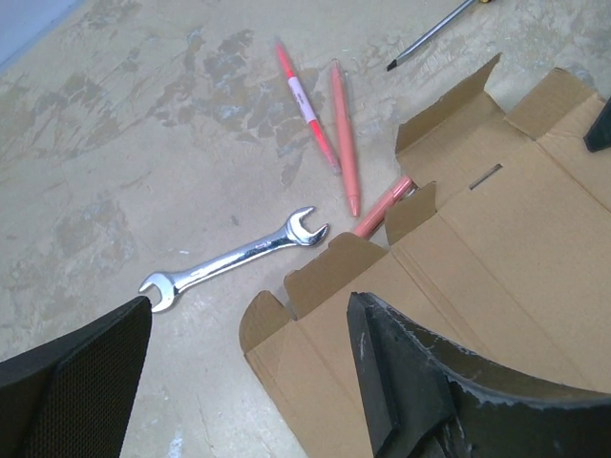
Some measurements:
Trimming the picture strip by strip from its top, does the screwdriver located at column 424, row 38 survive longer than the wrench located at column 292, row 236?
no

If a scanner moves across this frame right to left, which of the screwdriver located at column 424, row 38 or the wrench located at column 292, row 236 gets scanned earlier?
the screwdriver

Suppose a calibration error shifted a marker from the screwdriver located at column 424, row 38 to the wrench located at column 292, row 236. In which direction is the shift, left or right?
left

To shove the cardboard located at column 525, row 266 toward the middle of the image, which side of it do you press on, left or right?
right

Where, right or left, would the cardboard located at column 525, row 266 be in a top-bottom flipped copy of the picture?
right

